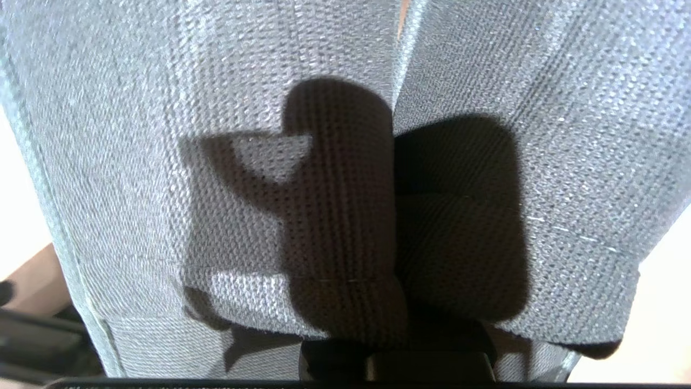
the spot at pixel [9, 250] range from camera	55.8cm
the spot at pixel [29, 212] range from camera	54.0cm
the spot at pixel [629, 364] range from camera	48.1cm
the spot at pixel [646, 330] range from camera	46.8cm
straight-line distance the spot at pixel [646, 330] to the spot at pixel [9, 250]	96.3cm
